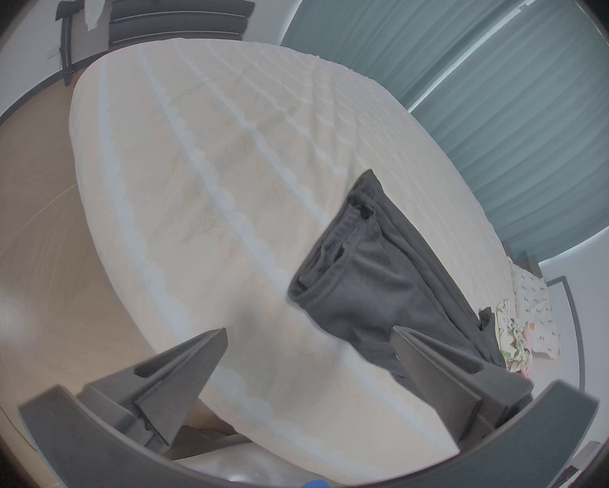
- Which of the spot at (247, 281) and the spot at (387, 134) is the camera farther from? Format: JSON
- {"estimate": "spot at (387, 134)"}
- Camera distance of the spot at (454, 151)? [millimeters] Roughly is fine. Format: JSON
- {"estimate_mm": 1044}
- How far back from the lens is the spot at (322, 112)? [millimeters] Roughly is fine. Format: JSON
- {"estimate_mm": 290}
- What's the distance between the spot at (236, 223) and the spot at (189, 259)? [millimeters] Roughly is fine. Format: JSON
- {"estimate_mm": 46}
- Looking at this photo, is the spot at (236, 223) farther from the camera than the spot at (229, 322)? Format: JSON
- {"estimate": true}
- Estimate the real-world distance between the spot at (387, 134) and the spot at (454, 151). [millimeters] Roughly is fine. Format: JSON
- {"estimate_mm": 1214}
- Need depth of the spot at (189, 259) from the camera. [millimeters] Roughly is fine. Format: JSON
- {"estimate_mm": 115}
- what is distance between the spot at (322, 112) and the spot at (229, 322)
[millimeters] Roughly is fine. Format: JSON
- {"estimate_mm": 358}
